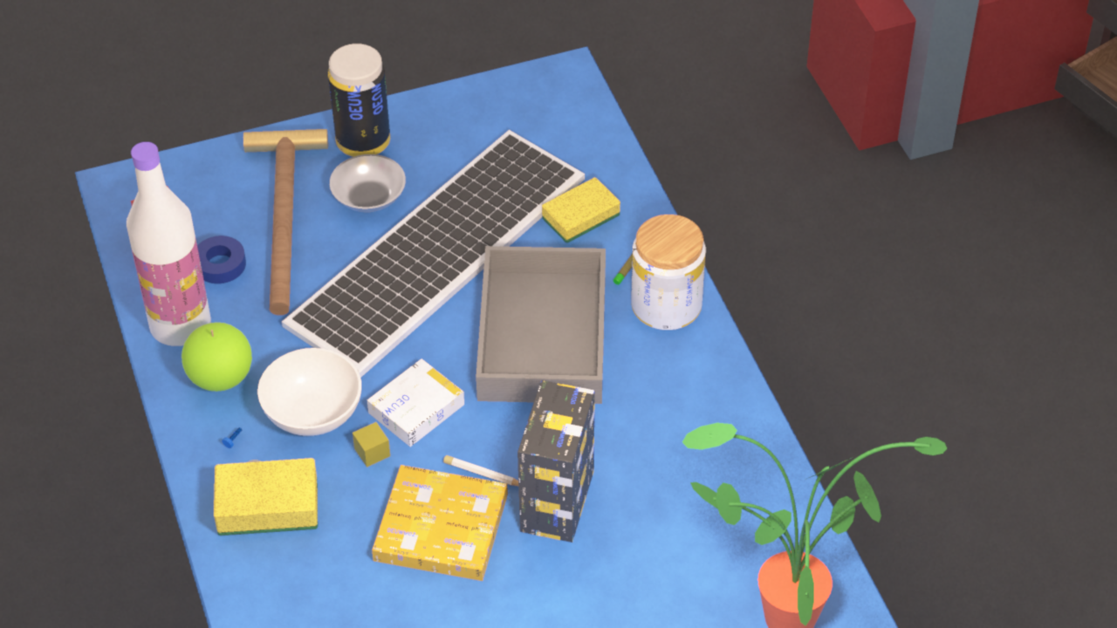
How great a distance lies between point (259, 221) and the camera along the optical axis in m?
2.874

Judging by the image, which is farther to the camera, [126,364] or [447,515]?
[126,364]

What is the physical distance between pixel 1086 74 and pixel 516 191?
61.80 inches

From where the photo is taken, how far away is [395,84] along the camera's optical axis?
13.745ft

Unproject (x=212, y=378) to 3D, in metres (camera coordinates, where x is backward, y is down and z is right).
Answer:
(-2.643, 0.077, -0.411)

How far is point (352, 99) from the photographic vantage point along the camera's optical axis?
9.383 feet

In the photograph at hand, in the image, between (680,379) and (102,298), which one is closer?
(680,379)

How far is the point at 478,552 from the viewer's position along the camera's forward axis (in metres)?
2.506

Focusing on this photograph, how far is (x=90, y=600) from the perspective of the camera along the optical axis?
3.439 m

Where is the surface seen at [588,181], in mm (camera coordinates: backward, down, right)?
(-2880, -171, 39)

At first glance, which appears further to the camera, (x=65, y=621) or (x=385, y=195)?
(x=65, y=621)

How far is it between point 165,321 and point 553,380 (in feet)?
1.579

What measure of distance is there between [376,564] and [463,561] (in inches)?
4.08

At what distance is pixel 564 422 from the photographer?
2462 mm

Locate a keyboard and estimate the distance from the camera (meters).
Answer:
[432,252], 2.813 meters

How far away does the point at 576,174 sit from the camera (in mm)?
2907

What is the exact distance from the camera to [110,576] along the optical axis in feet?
11.375

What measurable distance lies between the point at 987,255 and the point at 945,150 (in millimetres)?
261

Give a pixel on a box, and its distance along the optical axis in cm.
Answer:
[556,460], 243.1 cm
